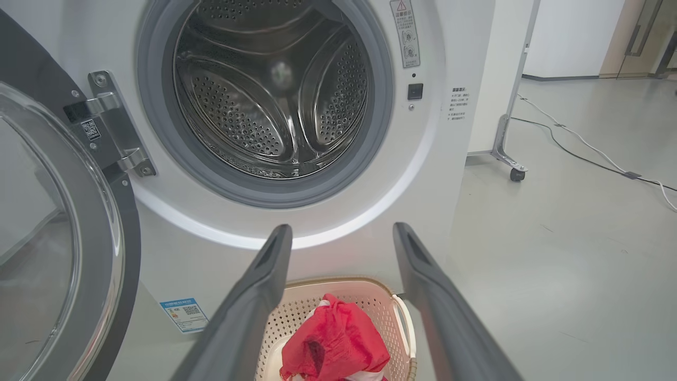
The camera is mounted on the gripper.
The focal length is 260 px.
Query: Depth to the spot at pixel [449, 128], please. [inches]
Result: Depth: 15.4 inches.
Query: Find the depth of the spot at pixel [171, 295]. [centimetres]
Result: The spot at pixel [171, 295] sits about 51.3 centimetres away.
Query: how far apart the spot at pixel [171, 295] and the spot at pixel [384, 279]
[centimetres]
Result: approx 43.9 centimetres
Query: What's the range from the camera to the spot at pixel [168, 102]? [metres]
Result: About 0.344 metres.
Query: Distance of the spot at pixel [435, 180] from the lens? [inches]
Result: It's about 17.1 inches away.
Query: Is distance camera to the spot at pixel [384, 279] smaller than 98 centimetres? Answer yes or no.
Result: yes
